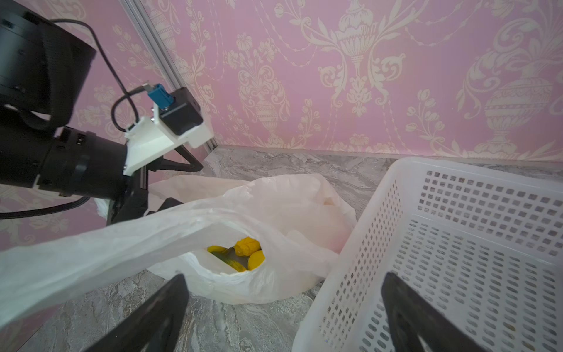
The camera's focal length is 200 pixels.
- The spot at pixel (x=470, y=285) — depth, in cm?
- 28.0 centimeters
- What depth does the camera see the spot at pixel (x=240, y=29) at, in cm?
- 49.7 centimeters
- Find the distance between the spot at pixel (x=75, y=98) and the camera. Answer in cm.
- 16.8 centimeters
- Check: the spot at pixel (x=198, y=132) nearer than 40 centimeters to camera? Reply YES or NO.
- YES
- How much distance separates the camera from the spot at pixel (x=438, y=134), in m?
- 0.456 meters
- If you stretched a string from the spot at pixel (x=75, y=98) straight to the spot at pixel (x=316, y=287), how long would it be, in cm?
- 37.8 centimeters
